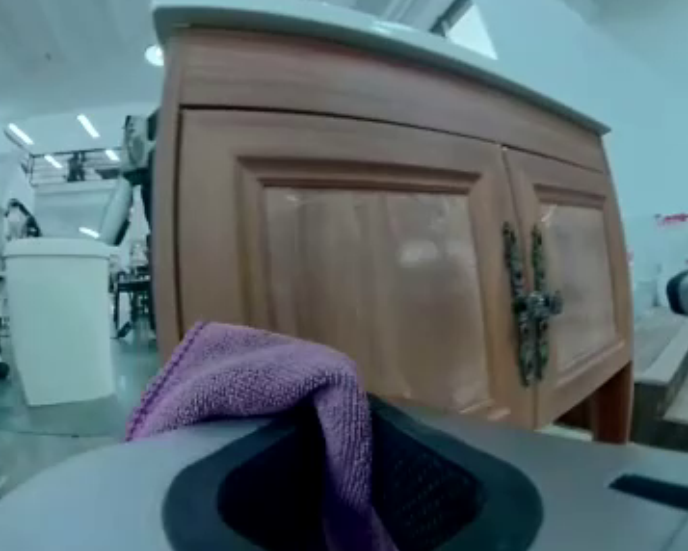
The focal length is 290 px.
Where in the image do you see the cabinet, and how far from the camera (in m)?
(365, 270), 0.196 m

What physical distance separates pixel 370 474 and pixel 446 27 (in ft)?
18.829

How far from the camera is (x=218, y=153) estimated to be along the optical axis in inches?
6.29

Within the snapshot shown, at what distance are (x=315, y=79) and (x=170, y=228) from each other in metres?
0.143

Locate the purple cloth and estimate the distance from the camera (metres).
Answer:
[336, 401], 0.086 metres

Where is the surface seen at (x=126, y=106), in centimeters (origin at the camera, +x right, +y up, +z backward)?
(-484.7, 368.9, -492.9)

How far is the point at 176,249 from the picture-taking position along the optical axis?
5.88 inches

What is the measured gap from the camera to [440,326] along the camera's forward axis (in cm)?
21.4

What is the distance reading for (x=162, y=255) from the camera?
14.6 centimetres

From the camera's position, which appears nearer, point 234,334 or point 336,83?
point 234,334

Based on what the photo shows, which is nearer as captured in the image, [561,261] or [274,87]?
[274,87]

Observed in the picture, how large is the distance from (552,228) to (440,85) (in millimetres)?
191

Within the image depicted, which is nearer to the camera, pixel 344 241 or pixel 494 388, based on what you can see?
pixel 344 241

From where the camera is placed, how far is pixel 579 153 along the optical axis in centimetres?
31.3

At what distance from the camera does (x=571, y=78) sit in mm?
2026

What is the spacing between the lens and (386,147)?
20.1cm

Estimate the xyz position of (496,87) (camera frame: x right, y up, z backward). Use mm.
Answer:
(163, 196, -254)

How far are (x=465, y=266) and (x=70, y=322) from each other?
2.744 ft

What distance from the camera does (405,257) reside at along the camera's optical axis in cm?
20.7
